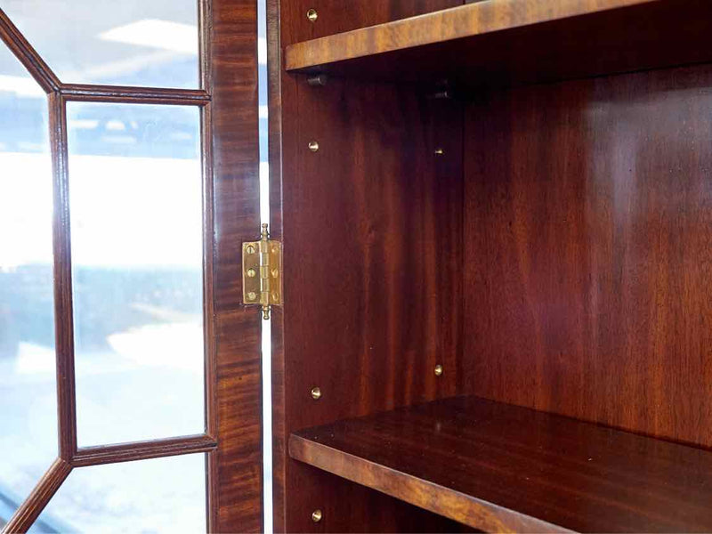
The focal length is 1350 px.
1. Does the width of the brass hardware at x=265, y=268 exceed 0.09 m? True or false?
false
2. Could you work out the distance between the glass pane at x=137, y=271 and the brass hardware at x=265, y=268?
about 0.12 m
